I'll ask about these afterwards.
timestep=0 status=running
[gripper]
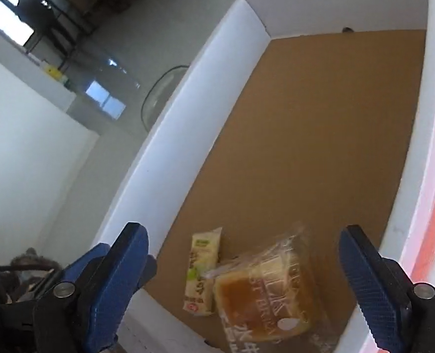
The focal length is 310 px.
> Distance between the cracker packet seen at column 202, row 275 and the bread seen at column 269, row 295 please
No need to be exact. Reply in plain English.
approx 4 inches
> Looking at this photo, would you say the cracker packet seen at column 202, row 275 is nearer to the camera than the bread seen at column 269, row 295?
Nope.
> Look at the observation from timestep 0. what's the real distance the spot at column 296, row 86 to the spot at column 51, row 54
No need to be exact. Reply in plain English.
Estimated: 177 inches.
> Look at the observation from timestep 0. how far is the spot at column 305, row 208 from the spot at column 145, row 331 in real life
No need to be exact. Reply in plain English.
~9 inches
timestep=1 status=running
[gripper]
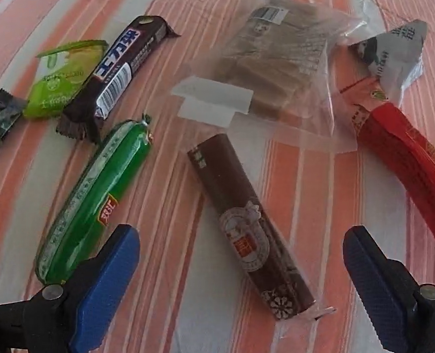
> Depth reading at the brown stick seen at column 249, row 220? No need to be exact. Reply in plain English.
The depth is 5 inches.
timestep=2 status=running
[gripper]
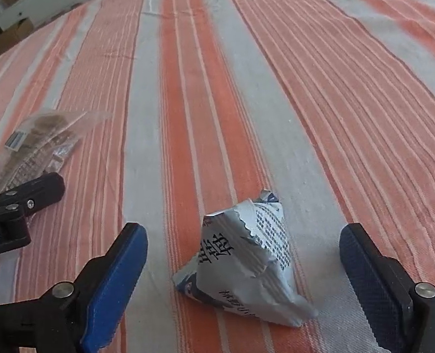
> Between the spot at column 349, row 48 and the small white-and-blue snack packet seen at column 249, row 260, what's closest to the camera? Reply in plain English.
The small white-and-blue snack packet seen at column 249, row 260 is nearer.
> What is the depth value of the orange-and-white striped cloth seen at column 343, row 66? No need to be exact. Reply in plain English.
7 inches from the camera.
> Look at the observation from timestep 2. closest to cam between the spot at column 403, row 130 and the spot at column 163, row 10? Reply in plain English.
Closer: the spot at column 403, row 130
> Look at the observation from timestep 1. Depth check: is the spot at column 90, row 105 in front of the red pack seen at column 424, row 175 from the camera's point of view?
Nope.
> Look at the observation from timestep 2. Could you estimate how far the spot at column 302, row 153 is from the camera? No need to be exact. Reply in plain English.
About 6 inches from the camera.
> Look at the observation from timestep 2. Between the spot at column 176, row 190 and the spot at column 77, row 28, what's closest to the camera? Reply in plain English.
It's the spot at column 176, row 190.
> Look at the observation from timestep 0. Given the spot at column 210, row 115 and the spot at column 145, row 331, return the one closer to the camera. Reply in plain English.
That's the spot at column 145, row 331.
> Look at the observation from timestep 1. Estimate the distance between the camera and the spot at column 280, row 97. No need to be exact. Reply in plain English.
About 6 inches from the camera.
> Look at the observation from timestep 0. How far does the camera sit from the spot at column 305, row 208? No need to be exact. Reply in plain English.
It's 11 inches away.
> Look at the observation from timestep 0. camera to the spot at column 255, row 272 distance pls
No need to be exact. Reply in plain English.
The depth is 10 inches.
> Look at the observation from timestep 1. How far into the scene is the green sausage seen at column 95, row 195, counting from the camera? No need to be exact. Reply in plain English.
5 inches.
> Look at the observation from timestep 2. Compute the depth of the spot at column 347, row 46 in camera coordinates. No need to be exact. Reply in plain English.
7 inches or so.
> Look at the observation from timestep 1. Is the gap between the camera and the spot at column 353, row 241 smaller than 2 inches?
Nope.
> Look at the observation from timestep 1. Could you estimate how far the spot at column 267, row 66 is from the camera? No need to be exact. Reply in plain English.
Looks like 6 inches.
